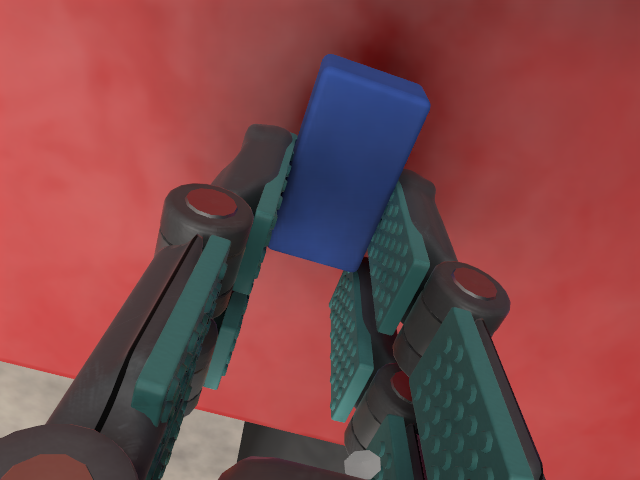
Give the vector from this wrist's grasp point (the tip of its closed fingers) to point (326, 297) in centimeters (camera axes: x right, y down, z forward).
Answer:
(0.4, 1.6, 5.8)

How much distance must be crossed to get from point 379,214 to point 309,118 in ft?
0.098

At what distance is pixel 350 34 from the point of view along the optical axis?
0.479 feet

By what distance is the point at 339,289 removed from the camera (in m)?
0.156

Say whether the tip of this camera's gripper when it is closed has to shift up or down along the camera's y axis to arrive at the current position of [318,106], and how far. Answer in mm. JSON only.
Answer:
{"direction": "up", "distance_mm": 35}

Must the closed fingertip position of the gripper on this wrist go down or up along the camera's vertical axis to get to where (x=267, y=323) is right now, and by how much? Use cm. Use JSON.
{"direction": "down", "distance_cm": 2.7}

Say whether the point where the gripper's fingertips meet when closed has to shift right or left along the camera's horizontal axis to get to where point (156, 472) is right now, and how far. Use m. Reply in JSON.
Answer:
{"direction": "left", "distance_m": 0.024}

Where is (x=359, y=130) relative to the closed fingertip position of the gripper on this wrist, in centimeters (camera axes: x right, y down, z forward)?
(1.1, -3.1, -1.7)

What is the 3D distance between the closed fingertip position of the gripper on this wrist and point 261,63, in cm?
6.0

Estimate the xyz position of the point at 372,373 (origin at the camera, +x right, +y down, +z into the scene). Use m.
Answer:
(0.013, 0.032, 0.126)

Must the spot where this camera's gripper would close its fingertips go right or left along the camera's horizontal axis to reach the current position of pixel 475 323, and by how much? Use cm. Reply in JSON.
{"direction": "right", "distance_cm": 3.0}

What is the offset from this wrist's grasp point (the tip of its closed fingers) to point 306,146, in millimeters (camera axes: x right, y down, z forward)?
(-1, -27, -14)

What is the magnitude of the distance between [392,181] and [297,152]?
2.4 centimetres

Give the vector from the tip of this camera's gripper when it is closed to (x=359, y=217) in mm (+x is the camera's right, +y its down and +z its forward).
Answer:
(12, -11, -5)

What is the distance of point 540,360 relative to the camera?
20.7cm

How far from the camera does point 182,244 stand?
87 mm

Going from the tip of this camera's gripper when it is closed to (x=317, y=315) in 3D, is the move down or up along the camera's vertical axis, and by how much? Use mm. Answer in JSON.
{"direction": "down", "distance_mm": 23}

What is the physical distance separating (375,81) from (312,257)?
0.048 m

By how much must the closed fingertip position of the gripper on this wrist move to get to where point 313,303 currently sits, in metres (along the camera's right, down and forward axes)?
(0.000, 0.018, 0.060)

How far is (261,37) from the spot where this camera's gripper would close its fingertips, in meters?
0.065
